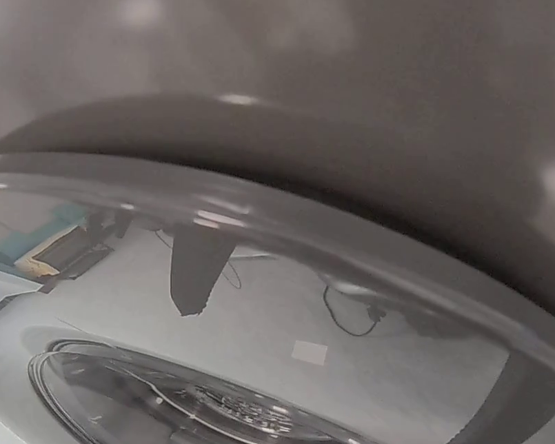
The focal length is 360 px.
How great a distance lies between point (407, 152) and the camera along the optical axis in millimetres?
58

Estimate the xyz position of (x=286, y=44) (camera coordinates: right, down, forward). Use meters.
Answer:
(0.001, -0.028, 0.054)

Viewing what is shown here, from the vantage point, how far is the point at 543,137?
0.049 meters

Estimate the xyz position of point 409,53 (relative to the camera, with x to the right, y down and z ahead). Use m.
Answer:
(0.019, -0.025, 0.050)

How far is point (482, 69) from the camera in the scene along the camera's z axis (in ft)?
0.155

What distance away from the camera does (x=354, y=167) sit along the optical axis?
0.210 ft

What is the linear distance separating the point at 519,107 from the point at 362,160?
0.027 metres

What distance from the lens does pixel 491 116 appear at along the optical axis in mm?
51

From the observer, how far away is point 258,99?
0.201 feet

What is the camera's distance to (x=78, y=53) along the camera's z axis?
0.066m

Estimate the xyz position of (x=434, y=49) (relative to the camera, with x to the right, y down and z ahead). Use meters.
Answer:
(0.022, -0.025, 0.048)

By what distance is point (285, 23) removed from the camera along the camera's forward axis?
52 mm

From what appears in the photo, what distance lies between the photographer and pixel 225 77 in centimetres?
6.1
